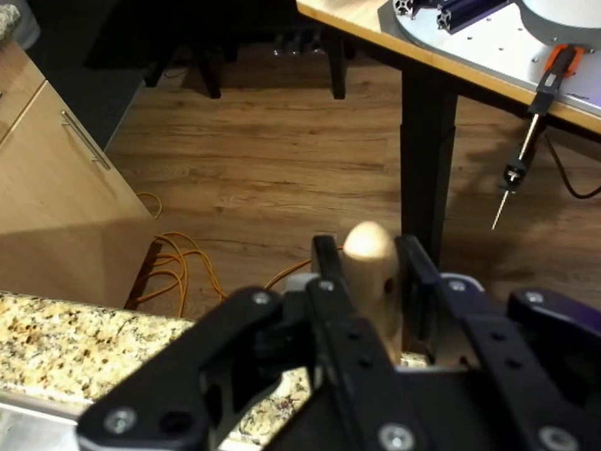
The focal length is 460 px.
Euclidean the surface at (335, 400)–the surface at (102, 228): 48.9 inches
camera-to-surface at (518, 155) distance: 20.8 inches
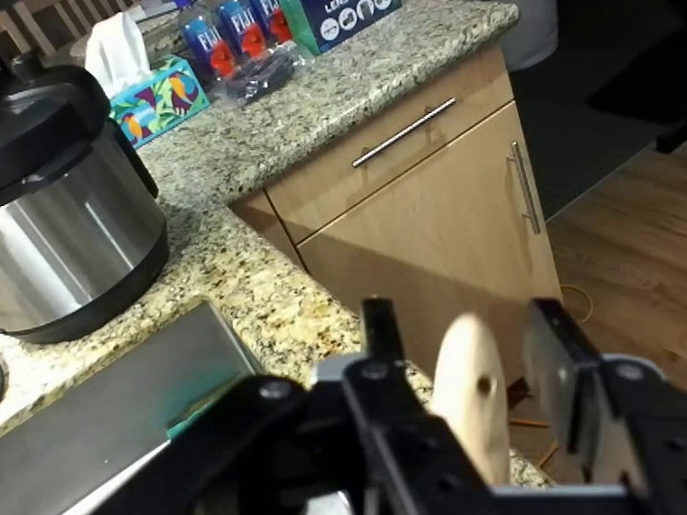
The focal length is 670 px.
Euclidean the surface at (347, 49)–the surface at (623, 15): 77.1 inches
camera-to-surface at (383, 183) distance: 42.9 inches
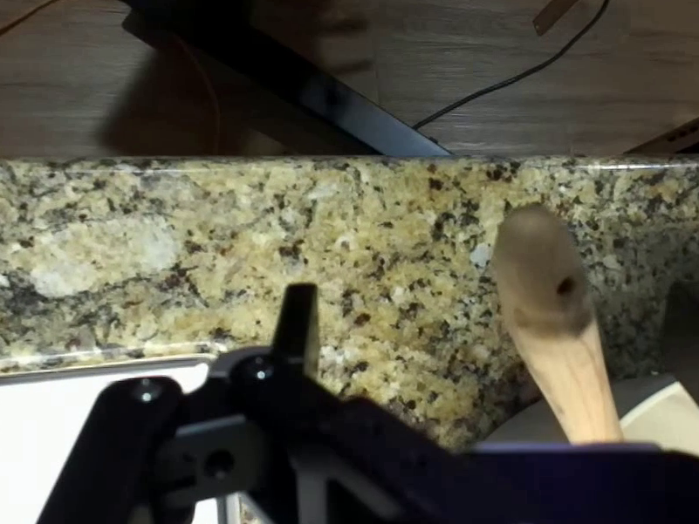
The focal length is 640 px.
Euclidean the surface at (27, 44)–the surface at (535, 420): 44.4 inches
camera-to-surface at (535, 420) distance: 11.8 inches
